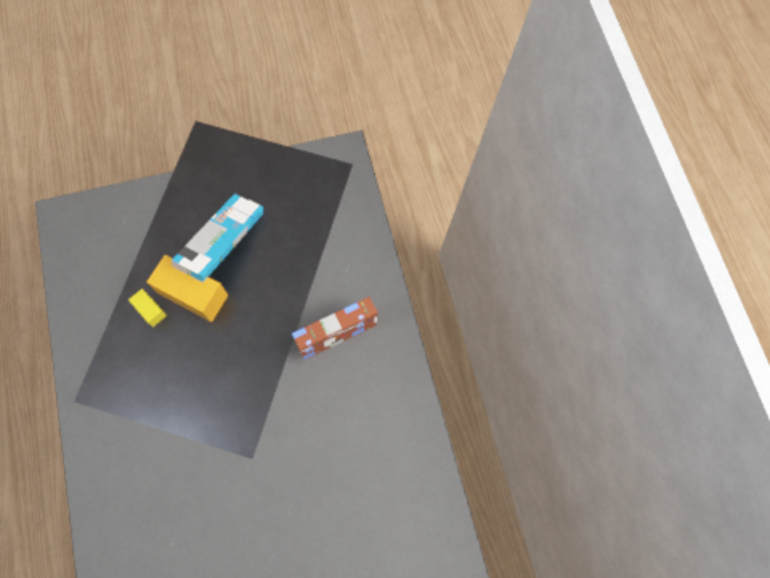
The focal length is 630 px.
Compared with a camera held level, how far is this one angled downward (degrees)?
73 deg

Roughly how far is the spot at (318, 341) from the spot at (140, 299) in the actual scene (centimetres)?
28.0 centimeters

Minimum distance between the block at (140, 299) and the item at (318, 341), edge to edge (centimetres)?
20.3 centimeters

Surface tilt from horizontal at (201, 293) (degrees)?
1 deg

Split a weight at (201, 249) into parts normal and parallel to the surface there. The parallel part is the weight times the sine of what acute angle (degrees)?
23 deg

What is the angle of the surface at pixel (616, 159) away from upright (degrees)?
0 deg

